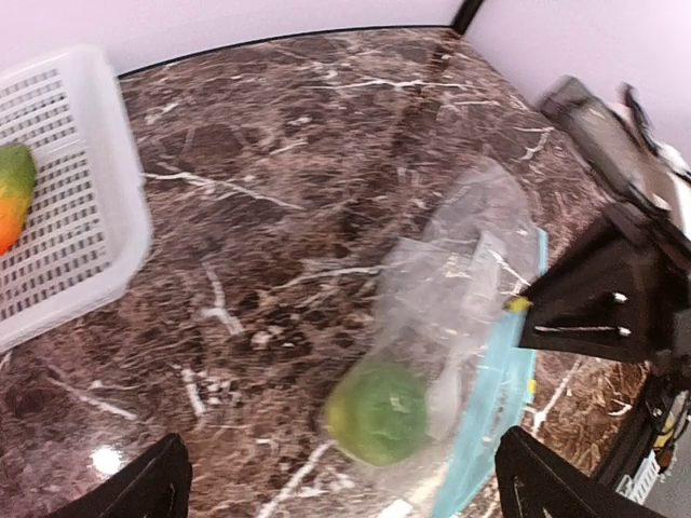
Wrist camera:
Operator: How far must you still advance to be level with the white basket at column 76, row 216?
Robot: around 21.6 centimeters
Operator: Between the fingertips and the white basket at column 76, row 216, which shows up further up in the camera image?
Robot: the white basket at column 76, row 216
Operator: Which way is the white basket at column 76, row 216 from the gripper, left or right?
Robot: left
